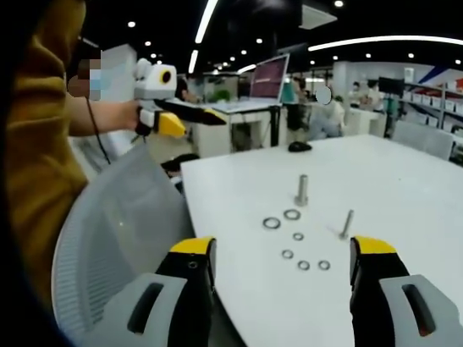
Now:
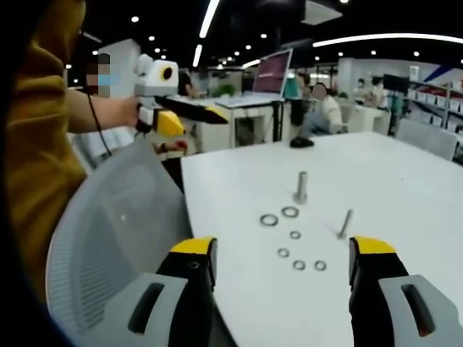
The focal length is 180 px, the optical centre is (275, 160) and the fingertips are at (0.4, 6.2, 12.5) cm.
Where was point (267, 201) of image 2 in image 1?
[268, 204]
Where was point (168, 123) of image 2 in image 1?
[169, 125]
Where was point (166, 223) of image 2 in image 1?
[167, 227]
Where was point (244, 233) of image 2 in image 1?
[246, 236]
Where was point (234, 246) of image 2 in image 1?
[238, 249]
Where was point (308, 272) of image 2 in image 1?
[312, 272]
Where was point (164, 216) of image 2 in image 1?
[166, 220]
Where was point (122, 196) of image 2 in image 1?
[123, 202]
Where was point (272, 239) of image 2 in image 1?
[276, 241]
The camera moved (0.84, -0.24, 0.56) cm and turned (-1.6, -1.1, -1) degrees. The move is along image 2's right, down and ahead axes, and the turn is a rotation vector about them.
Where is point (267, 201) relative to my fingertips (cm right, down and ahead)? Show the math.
In image 1: (268, 204)
Lens distortion: small
Without the rotation = (268, 204) rotated by (1.6, 1.1, 1) degrees = (271, 199)
Shift in x = 271 - 267 = 4 px, too small to triangulate
Depth by eye ~ 38.2 cm
Right of the camera = (x - centre x) * depth / focal length = (267 - 275) * 38.2 / 180 = -1.7 cm
Down from the camera = (y - centre y) * depth / focal length = (201 - 160) * 38.2 / 180 = 8.7 cm
From the fingertips = (right, down, depth) - fingertips = (-1.7, 8.7, 38.2) - (0.4, 6.2, 12.5) = (-2.1, 2.5, 25.7) cm
Is that point where the fingertips would close? no
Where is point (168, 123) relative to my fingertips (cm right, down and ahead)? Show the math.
In image 1: (169, 125)
Lens distortion: too large to triangulate
Depth by eye ~ 20.3 cm
Right of the camera ~ -14.1 cm
Down from the camera ~ -4.8 cm
From the fingertips = (right, down, depth) - fingertips = (-14.1, -4.8, 20.3) - (0.4, 6.2, 12.5) = (-14.5, -11.0, 7.8) cm
Is that point where the fingertips would close? no
